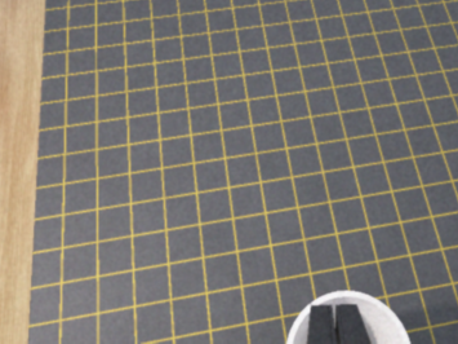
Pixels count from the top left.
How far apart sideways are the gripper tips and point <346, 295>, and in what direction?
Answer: Right: 2.1 cm.
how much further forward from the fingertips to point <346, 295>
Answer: 14.8 cm.
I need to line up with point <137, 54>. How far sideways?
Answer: Left: 17.8 cm.
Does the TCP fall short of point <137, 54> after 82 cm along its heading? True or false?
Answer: False.
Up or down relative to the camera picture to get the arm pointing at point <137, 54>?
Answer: Up.
